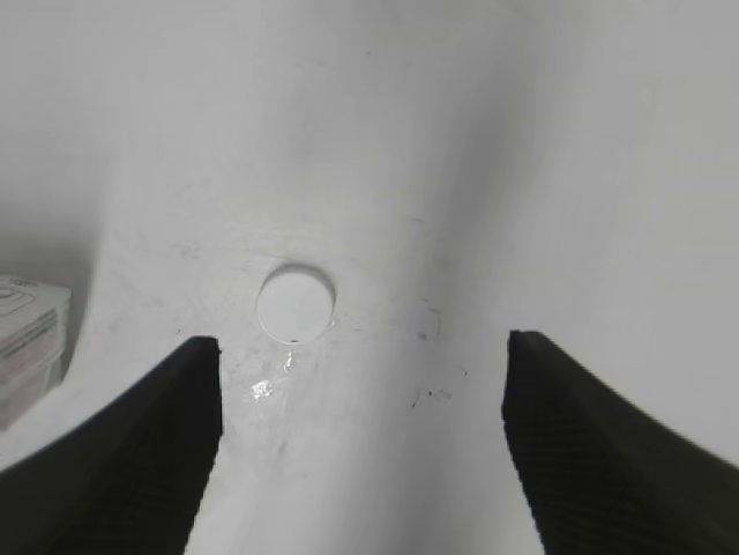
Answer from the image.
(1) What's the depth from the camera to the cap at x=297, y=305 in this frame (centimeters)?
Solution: Roughly 29.6 cm.
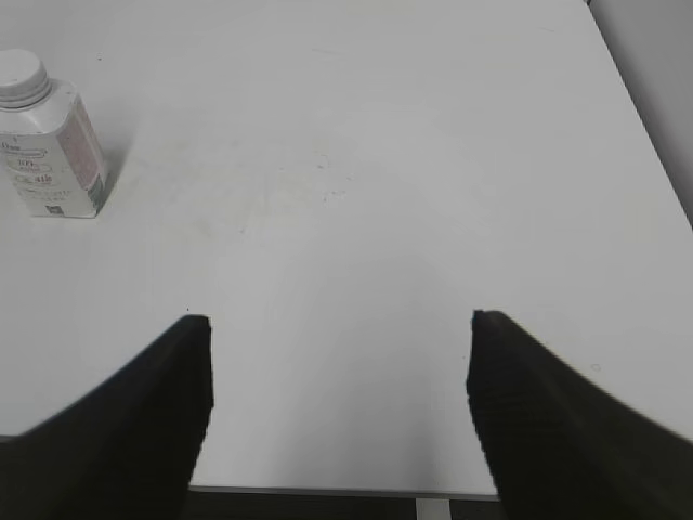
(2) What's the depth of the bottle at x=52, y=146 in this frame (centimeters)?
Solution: Roughly 36.7 cm.
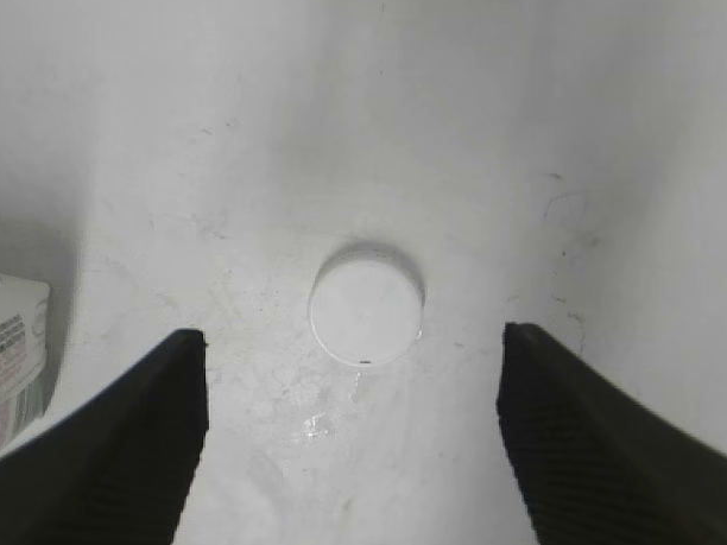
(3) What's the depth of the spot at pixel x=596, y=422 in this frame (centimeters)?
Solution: Roughly 8.4 cm.
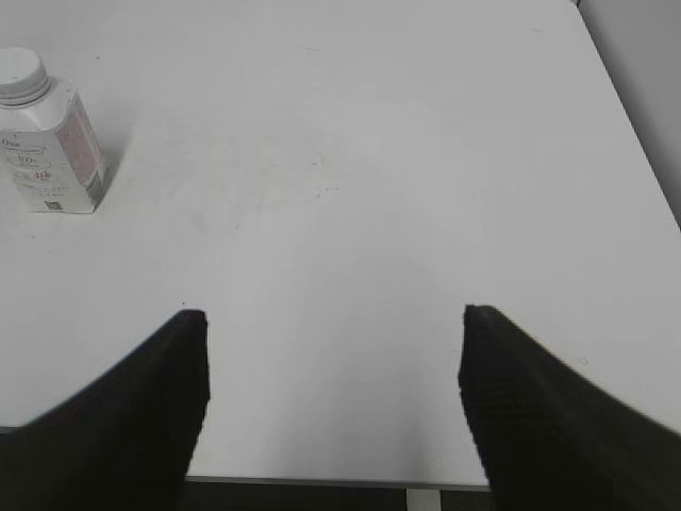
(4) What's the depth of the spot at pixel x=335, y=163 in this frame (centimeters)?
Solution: Roughly 48.0 cm.
